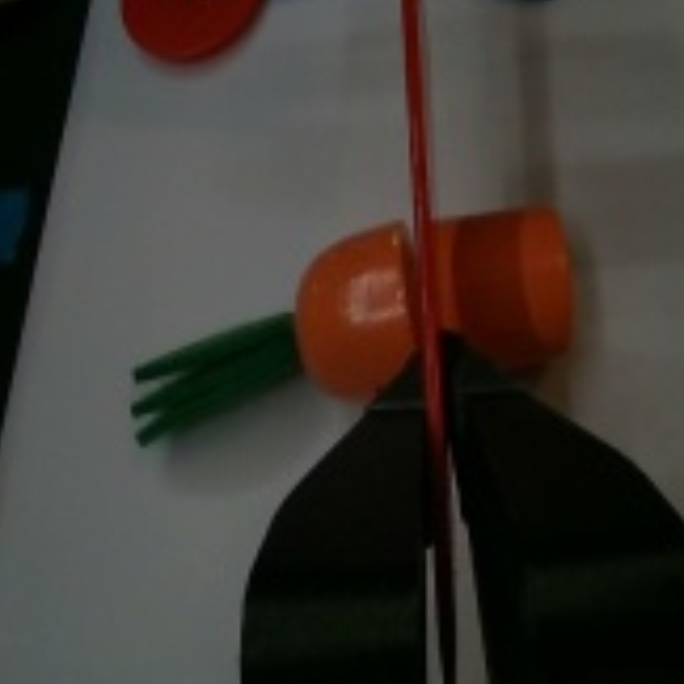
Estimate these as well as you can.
closest between the white board @ (x=681, y=251) and the spot at (x=479, y=23):
The white board @ (x=681, y=251)
viewer distance to the spot at (x=179, y=82):
24 cm
the spot at (x=529, y=44) distance from viewpoint:
22 cm
the spot at (x=6, y=377) observed depth:
23 cm
deeper of the spot at (x=19, y=179) and the spot at (x=209, y=348):
The spot at (x=19, y=179)
the spot at (x=517, y=82) depth:
21 cm
